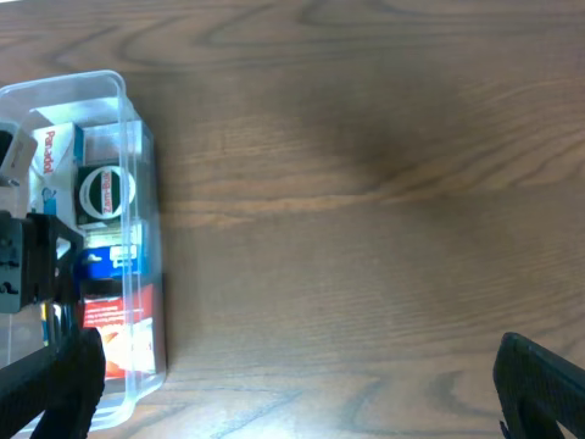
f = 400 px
Prompt: What's the spatial distance between the point at 241,251 and the point at 372,179? I need it in millimetres. Format: JSON
Response: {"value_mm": 165}

Prompt: what is distance of the point at 48,254 to the camera
I need it in millimetres. Format: JSON
Response: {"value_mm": 302}

Prompt: Tell me if the point at 372,179 is beyond 800 mm from the camera. Format: JSON
Response: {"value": false}

Prompt: Looking at this photo, is the point at 345,129 farther from the camera than the point at 382,350? Format: JSON
Response: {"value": true}

Prompt: What's the z-distance of the point at 241,251 from the camera? I need it in millimetres. Format: JSON
Response: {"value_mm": 431}

Prompt: How far from the point at 389,229 is the point at 344,229? I need it in millimetres. Format: JSON
Response: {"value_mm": 49}

Prompt: The point at 389,229 — depth? I need it in millimetres. Format: JSON
Response: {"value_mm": 427}

